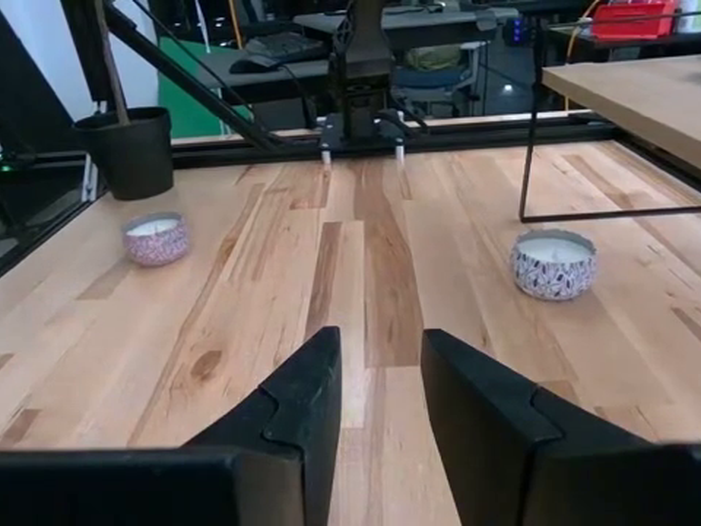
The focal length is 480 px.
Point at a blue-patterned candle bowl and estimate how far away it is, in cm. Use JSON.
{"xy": [155, 240], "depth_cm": 44.8}
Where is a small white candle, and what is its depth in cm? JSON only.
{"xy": [548, 249], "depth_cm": 37.2}
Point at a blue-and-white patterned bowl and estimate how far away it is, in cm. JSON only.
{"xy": [555, 278], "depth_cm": 34.7}
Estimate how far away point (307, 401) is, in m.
0.069
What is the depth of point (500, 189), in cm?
56.0
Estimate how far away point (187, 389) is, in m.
0.311
